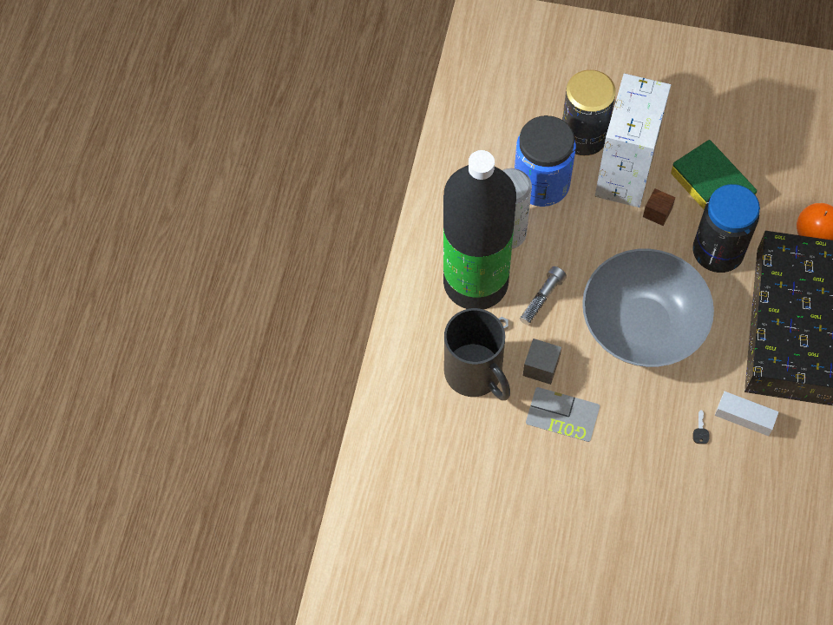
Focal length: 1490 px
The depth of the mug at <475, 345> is 1.97 metres.
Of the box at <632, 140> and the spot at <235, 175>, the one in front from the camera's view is the box at <632, 140>.
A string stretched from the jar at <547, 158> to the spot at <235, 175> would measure 1.19 metres.
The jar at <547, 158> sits 1.95 metres from the camera.
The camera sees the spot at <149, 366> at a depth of 2.83 metres.
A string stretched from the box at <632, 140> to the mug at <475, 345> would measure 0.33 metres.
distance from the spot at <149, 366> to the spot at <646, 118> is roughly 1.26 metres
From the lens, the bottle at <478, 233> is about 1.79 metres away.
